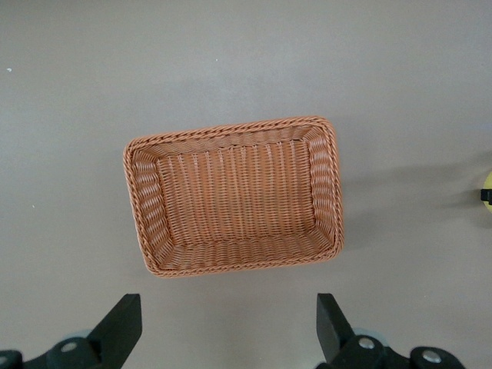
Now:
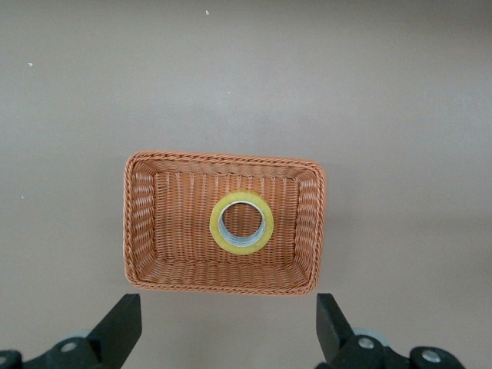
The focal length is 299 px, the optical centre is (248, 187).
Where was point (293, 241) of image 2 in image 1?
[311, 206]
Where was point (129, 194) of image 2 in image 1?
[133, 186]
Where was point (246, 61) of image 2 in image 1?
[228, 22]
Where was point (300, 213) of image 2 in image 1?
[313, 175]
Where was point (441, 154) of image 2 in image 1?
[461, 83]
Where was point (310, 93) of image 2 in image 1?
[303, 43]
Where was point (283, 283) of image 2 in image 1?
[307, 250]
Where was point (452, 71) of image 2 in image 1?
out of view
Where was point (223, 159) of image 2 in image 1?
[221, 131]
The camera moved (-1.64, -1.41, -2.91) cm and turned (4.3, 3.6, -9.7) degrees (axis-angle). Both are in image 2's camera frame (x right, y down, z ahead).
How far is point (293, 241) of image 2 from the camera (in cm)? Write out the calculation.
Same point in image 1: (311, 206)
Lens distortion: small
Corrected for the turn = (311, 206) rotated by (-4.3, -3.6, 9.7) degrees = (286, 237)
Parallax in x = 286 - 293 = -7 px, too small to triangulate
Depth by eye ≈ 57.3 cm
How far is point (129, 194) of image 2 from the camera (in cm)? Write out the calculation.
Same point in image 1: (133, 186)
Lens distortion: small
Corrected for the turn = (133, 186) rotated by (-4.3, -3.6, 9.7) degrees = (111, 187)
Parallax in x = 111 - 129 = -18 px
Pixels from centre = 111 - 248 = -137 px
Depth = (focal length * move right - pixels from centre * move ahead) / parallax = (299 * (-1.64) - (-137) * (-2.91)) / (-18) = (-490.36 - 398.67) / (-18) = -889.03 / (-18) = 49.4 cm
